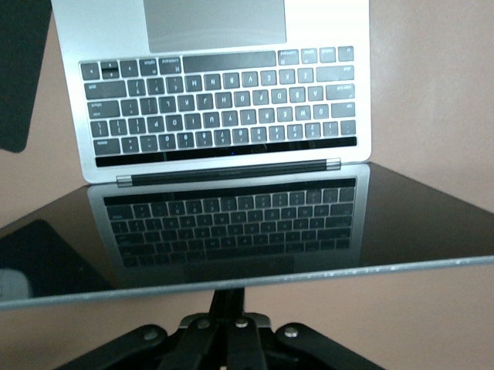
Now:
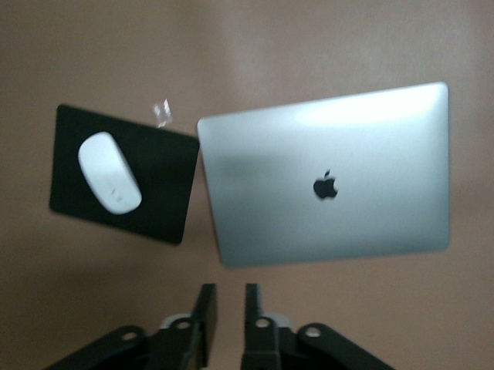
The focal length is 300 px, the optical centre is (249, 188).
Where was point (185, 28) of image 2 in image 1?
out of view
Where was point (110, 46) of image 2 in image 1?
out of view
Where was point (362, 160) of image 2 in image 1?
[268, 37]
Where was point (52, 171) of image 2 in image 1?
out of view
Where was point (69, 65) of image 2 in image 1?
out of view
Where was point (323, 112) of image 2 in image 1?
out of view
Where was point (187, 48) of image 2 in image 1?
out of view
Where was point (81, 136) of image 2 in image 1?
out of view
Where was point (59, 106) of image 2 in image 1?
out of view
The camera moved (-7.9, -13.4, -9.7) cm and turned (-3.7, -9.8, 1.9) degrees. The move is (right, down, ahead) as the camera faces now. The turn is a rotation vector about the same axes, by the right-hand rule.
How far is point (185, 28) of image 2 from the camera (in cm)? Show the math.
Match in image 1: out of view, so can't triangulate
Depth by eye ≈ 36.6 cm
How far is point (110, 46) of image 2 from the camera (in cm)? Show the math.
Match in image 1: out of view, so can't triangulate
Depth by eye ≈ 38.1 cm
